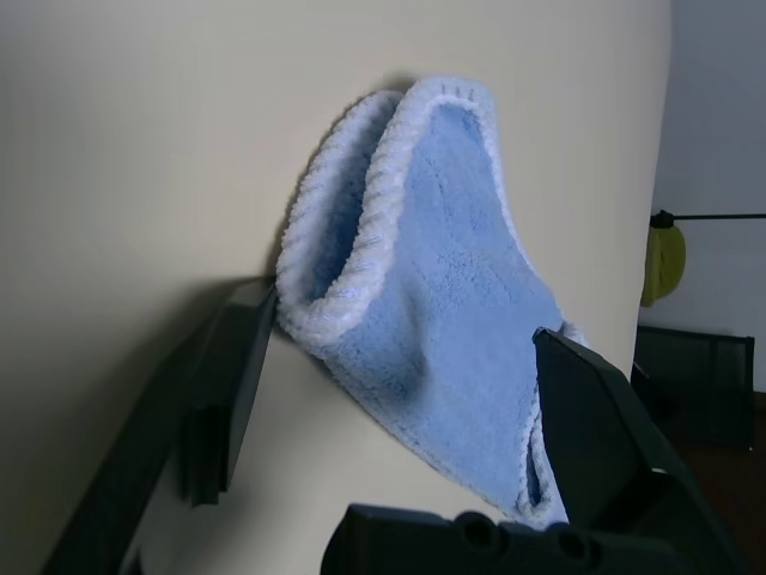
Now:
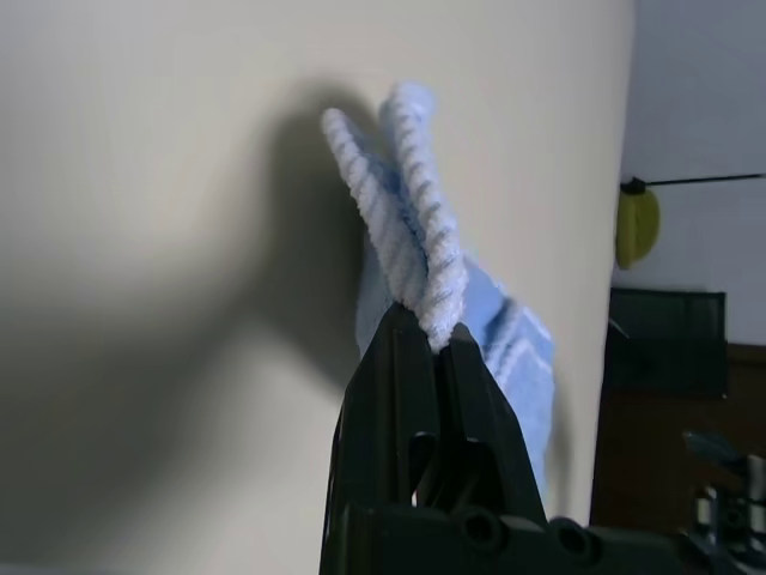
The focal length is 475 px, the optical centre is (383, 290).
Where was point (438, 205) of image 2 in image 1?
moved
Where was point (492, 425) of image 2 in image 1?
on the gripper
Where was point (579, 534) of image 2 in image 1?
on the gripper
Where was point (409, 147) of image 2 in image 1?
moved
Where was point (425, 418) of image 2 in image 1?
on the gripper
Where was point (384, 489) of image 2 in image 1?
on the gripper
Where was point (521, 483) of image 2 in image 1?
on the gripper
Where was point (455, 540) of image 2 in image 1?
on the gripper
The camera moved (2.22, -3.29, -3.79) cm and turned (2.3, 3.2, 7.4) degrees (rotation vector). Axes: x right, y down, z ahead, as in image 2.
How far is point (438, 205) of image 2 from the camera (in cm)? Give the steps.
Same point in image 1: it moved, so can't triangulate
Depth by eye ≈ 12.1 cm
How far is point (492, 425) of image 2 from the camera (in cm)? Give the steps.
Same point in image 1: it moves with the camera, so can't triangulate
Depth by eye ≈ 8.3 cm
